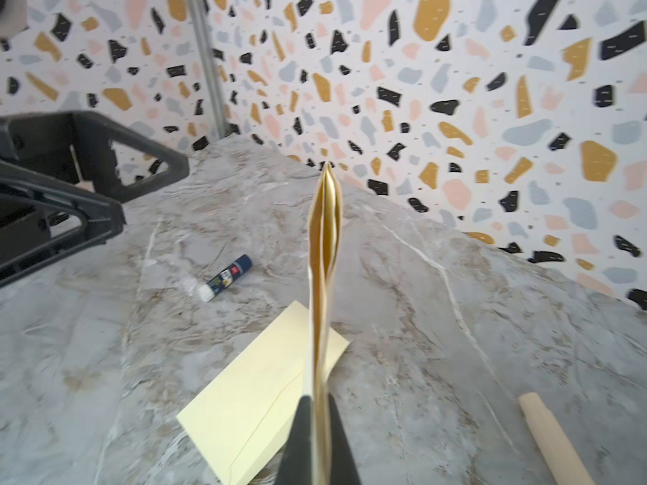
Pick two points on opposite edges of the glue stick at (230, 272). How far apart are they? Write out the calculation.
True size ≈ 10.2 cm
Endpoints: (199, 296), (250, 258)
Size in the image = √((250 − 199)² + (296 − 258)²) = 64 px
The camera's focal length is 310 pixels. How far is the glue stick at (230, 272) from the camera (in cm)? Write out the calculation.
Distance from the camera = focal length × true size / size in the image = 310 × 10.2 / 64 = 49.4 cm
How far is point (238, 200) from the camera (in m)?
0.697
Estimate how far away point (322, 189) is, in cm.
11.5
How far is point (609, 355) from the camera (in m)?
0.433
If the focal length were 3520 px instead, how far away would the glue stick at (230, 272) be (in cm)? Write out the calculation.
Distance from the camera = focal length × true size / size in the image = 3520 × 10.2 / 64 = 561.0 cm
